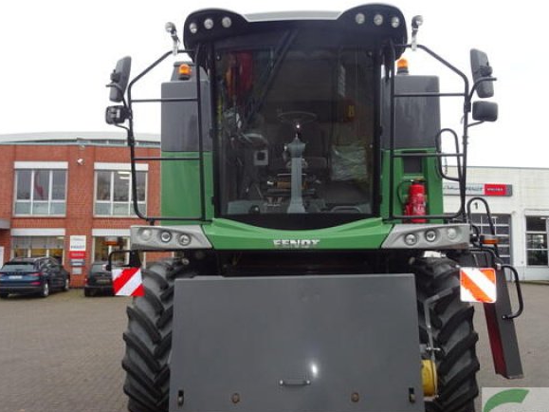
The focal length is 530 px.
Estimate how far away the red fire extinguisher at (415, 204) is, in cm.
454.3
